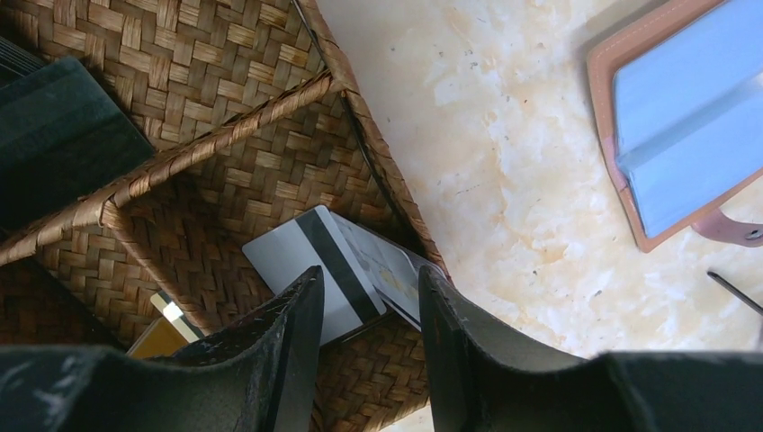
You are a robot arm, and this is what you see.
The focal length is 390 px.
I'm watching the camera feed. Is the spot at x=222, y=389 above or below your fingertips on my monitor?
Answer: Below
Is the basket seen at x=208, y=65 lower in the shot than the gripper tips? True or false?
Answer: False
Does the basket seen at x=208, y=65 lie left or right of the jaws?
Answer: Left
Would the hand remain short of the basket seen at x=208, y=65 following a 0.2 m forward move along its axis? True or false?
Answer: False
